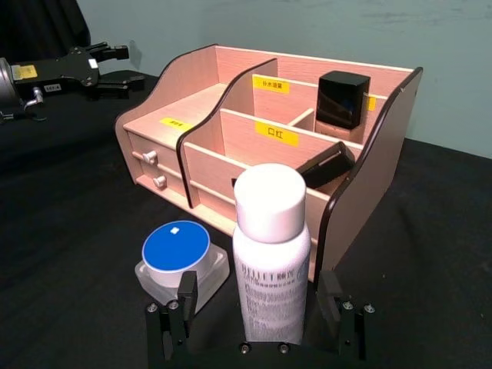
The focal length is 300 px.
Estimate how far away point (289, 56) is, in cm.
36.5
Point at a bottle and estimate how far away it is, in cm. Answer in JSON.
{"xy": [270, 246], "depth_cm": 14.9}
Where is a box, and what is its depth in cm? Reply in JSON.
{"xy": [369, 176], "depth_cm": 26.0}
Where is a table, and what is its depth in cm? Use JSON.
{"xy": [76, 231], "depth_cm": 33.8}
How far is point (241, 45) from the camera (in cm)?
57.7
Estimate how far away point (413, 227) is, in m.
0.31
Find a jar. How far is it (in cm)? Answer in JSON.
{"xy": [177, 250], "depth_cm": 23.4}
